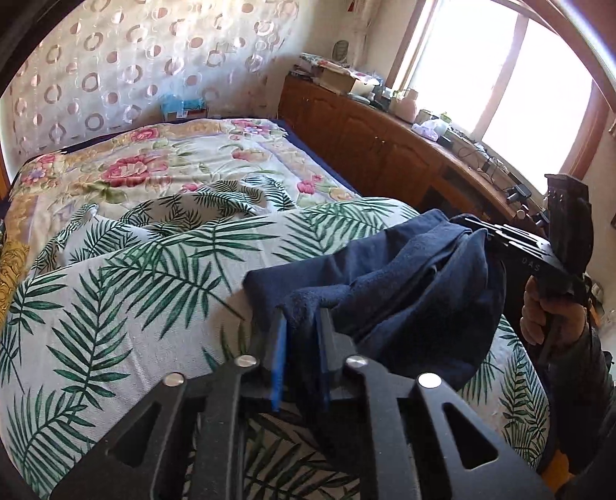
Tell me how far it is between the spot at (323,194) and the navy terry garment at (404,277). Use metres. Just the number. 0.652
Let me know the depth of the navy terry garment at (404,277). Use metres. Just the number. 0.136
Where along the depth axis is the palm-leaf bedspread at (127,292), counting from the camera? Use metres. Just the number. 0.129
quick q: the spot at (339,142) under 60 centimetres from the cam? No.
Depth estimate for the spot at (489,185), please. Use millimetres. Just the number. 863
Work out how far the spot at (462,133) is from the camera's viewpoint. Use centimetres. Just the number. 105.3
